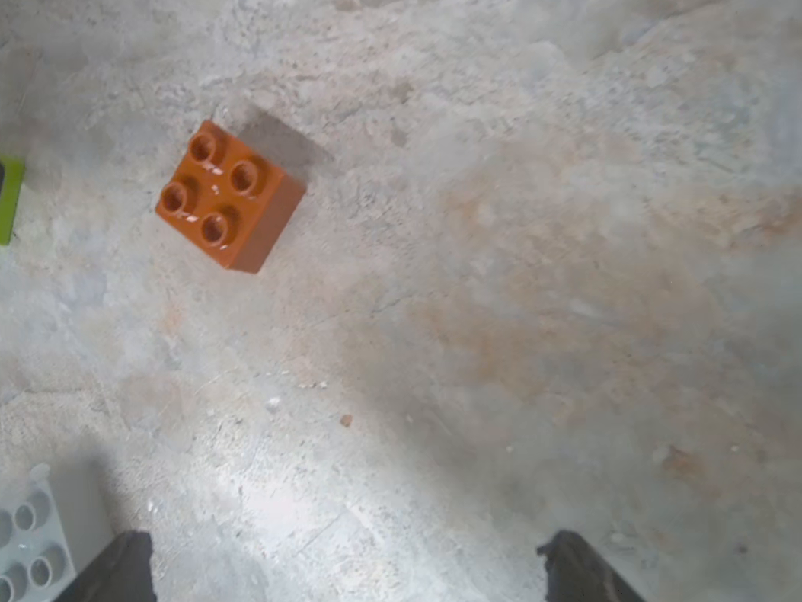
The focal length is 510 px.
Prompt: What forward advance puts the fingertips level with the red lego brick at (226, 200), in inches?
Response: 3.2 in ahead.

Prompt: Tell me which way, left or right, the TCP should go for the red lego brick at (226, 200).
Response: Going by the photo, left.

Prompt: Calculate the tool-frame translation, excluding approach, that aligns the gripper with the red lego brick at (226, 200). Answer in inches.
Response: Shift 1.4 in to the left and 1.3 in up.

